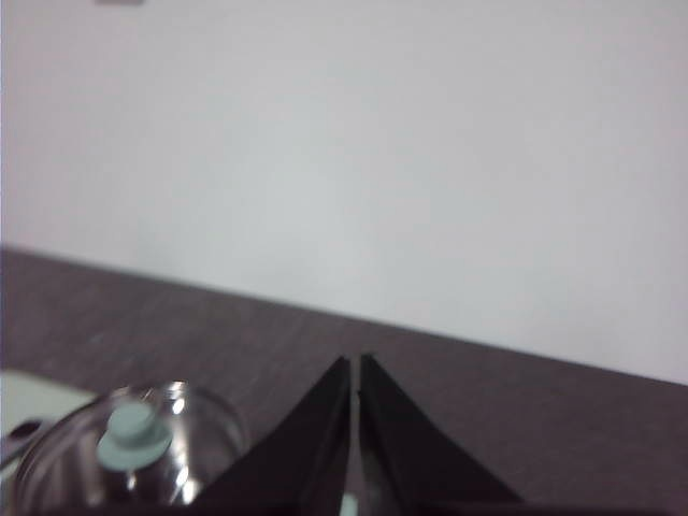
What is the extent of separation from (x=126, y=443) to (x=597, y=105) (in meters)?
0.62

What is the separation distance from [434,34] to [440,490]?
64.7 cm

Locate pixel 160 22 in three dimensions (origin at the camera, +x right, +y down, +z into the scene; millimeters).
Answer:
(-283, -346, 719)

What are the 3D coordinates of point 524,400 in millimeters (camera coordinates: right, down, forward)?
(232, 195, 659)

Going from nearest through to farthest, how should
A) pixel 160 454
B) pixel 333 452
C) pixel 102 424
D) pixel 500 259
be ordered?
1. pixel 333 452
2. pixel 160 454
3. pixel 102 424
4. pixel 500 259

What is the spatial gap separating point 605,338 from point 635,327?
0.04 metres

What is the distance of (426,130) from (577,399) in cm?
42.4

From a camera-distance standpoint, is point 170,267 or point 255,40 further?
point 170,267

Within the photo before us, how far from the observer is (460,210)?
0.70m

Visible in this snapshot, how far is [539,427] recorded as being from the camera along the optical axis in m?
0.62

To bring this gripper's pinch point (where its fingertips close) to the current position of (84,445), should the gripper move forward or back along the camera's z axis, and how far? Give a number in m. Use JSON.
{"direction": "forward", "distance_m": 0.269}

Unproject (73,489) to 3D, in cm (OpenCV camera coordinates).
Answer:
(-21.6, 18.1, 37.6)

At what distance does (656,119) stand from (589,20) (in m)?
0.14

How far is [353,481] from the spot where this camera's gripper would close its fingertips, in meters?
0.45

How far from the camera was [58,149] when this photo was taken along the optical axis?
856mm

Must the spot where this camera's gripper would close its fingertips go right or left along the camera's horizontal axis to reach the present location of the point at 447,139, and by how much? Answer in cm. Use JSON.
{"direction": "right", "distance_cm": 13.0}

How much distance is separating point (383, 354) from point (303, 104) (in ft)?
1.27

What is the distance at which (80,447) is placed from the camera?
38.9 cm

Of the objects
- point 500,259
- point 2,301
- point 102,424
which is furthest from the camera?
point 2,301

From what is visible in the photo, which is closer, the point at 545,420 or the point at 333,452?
the point at 333,452

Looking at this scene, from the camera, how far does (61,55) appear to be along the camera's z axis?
0.78 m

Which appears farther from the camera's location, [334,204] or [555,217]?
[334,204]

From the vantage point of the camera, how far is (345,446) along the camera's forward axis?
0.358 ft

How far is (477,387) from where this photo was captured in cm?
67.6

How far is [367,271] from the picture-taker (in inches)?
30.85

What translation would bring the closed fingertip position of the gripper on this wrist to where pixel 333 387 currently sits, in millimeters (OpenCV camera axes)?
(-5, -2, -20)

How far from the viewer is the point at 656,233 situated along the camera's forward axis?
2.096ft
